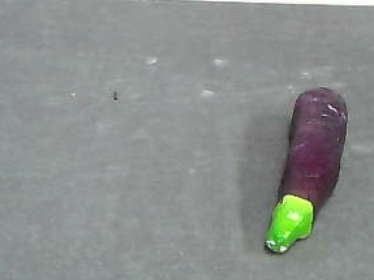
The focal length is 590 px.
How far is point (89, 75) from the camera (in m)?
0.513
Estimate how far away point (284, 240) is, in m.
0.318
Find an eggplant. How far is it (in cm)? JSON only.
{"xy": [311, 165], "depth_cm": 34.8}
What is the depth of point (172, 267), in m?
0.311
